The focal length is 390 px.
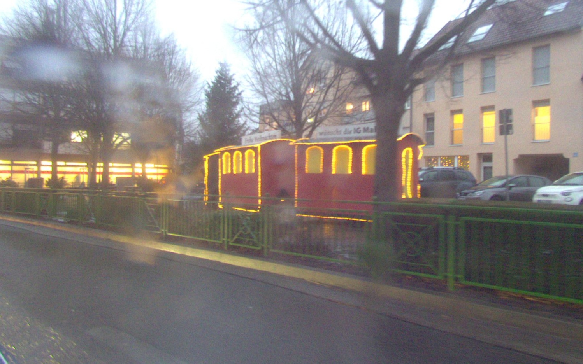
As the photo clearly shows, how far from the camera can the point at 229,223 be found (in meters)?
7.03

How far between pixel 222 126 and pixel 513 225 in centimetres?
1832

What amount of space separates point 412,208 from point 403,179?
1.18 m

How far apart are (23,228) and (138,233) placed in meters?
4.83

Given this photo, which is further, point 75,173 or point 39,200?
point 75,173

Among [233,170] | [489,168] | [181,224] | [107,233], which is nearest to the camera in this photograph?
[181,224]

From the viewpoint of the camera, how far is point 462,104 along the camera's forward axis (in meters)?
23.6

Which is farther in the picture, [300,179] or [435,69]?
[300,179]

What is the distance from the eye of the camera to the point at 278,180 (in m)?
11.5

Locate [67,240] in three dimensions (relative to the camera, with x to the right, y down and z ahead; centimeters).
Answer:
(-518, 130, 934)

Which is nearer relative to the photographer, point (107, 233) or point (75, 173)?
point (107, 233)

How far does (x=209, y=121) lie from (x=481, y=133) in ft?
52.3

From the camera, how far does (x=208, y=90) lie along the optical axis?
2122 centimetres

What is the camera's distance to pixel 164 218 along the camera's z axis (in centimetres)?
834

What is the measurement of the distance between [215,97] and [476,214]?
18.0 metres

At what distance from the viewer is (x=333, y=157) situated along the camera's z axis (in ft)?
31.9

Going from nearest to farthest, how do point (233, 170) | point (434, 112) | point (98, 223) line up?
1. point (434, 112)
2. point (98, 223)
3. point (233, 170)

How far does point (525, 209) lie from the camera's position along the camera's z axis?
3.89 m

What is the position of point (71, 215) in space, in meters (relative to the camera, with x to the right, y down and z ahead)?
(-6.22, 0.92, 11.40)

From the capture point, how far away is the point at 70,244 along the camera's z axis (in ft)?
28.2

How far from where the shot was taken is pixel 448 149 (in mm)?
24444

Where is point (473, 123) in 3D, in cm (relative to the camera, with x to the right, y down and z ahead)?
(1113, -349, 2314)

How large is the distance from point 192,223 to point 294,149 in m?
4.75
